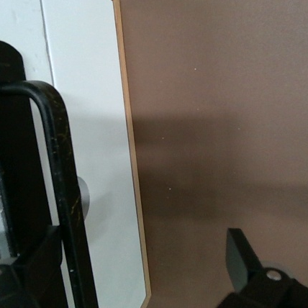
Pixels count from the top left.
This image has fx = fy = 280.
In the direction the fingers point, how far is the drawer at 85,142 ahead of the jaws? ~60 mm
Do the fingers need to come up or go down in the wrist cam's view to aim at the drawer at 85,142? up
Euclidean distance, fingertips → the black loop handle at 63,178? ~63 mm
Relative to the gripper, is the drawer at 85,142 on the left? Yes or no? yes
